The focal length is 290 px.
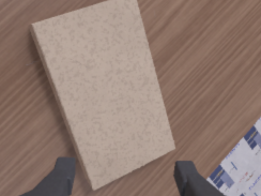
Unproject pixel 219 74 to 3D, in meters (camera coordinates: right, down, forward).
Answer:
(0.096, -0.025, 0.315)

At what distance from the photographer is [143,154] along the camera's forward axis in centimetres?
26.2

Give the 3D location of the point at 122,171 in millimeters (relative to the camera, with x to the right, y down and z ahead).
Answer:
(-7, 65, 256)

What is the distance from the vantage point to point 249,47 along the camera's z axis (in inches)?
12.86

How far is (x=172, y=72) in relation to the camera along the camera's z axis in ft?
0.950

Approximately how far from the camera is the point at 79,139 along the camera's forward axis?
0.233 metres

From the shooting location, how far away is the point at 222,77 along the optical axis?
318mm

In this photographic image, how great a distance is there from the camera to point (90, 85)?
22.8 cm

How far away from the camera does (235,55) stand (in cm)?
32.0

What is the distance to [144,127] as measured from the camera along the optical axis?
0.844ft

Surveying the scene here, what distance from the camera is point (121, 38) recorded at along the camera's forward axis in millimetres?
233
